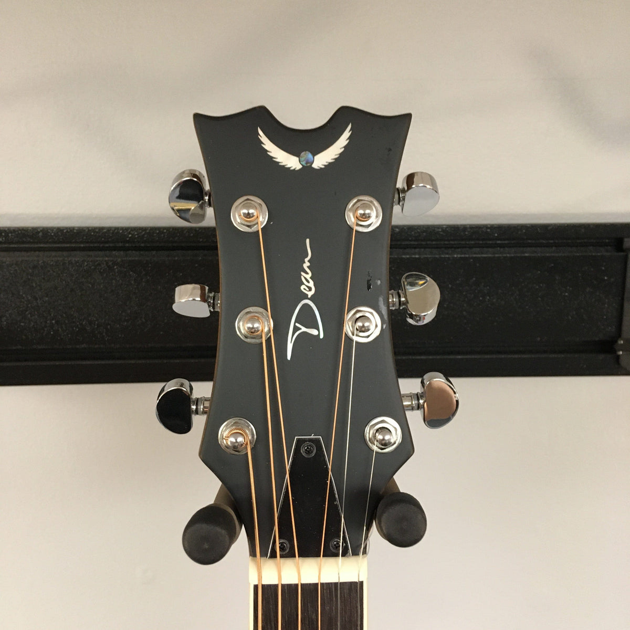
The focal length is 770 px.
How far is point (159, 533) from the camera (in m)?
0.376
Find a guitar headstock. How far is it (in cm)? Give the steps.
Pixel: (305, 327)
Edge pixels: (296, 129), (312, 557)
Size in the image = √((312 - 296)² + (557 - 129)²) = 428 px
True size ≈ 15.8 cm
Depth = focal length × true size / size in the image = 770 × 15.8 / 428 = 28.4 cm
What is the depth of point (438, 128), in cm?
36.0
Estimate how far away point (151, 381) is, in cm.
36.4
